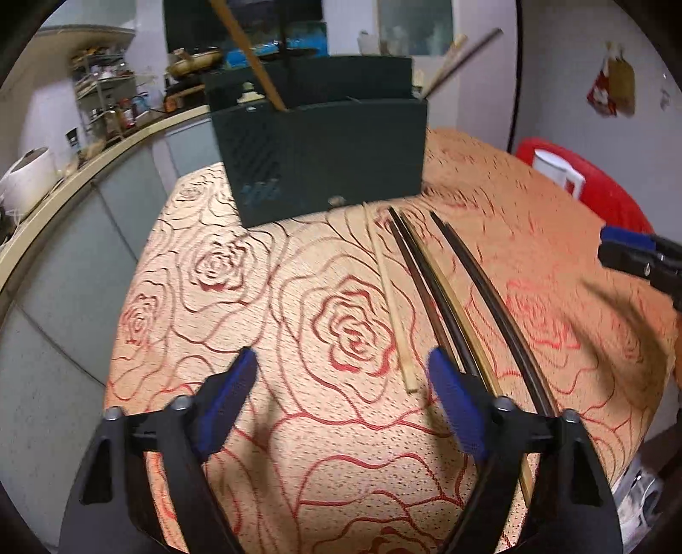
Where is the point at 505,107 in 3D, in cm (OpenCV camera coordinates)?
(68.6, -73.3, 74.6)

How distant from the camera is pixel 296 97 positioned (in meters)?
0.213

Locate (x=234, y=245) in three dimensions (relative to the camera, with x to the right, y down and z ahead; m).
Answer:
(-0.104, -0.037, 0.243)

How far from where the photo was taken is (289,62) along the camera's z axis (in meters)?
0.183

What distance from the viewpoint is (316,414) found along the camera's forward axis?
0.133 metres

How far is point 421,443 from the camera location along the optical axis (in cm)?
11.6

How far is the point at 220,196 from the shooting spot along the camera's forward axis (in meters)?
0.331

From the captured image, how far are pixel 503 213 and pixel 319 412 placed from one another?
28.8 centimetres

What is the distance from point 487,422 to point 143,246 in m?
1.010

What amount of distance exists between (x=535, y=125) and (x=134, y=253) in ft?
8.715

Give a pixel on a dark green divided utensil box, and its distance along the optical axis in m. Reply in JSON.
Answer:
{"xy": [323, 157], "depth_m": 0.229}

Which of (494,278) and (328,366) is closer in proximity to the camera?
(328,366)

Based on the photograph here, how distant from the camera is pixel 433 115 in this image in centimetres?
90.8

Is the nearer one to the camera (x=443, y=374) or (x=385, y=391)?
(x=443, y=374)

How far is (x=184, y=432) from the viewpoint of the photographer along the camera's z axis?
0.181ft

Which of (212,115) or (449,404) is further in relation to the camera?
(212,115)

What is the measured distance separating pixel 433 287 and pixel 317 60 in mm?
239

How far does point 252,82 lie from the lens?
0.535 ft
